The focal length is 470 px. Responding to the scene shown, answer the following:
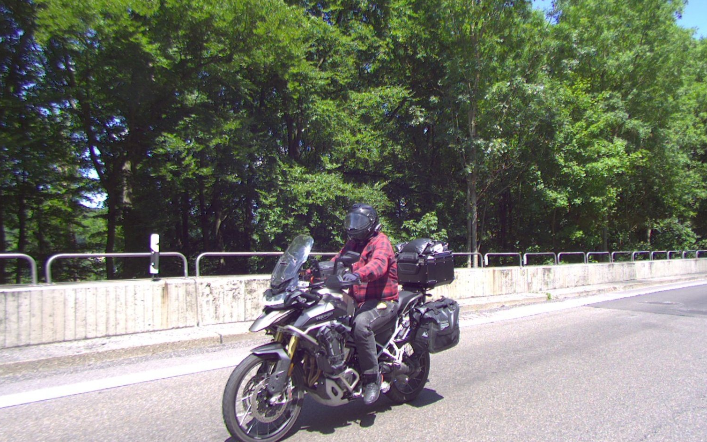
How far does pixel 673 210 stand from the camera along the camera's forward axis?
3541cm

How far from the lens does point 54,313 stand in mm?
5758

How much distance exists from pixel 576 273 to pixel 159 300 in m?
13.5

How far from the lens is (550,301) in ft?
40.1

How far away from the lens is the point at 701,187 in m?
31.5

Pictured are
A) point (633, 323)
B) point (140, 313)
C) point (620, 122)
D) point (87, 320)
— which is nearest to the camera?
point (87, 320)

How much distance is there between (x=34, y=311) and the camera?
5.60 m

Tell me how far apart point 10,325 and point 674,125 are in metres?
32.0

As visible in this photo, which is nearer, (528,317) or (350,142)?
(528,317)

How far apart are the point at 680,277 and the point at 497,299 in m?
13.3

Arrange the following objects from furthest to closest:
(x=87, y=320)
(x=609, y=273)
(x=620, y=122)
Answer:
1. (x=620, y=122)
2. (x=609, y=273)
3. (x=87, y=320)

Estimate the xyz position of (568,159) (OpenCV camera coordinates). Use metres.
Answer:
(9.96, -2.76, 22.25)

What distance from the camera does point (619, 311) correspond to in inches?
410

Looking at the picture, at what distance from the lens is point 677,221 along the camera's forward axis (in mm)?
35121

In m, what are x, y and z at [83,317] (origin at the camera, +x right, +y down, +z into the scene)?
(-3.58, 1.23, 5.98)

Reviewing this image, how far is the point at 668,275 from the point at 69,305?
22.5 m

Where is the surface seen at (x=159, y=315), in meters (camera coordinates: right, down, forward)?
(-2.84, 1.33, 6.62)

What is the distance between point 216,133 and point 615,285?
531 inches

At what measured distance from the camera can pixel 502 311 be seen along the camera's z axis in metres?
10.3

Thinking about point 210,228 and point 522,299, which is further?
point 210,228

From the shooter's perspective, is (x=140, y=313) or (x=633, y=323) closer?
(x=140, y=313)

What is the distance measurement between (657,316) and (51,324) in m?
10.9

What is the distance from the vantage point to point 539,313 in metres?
10.0
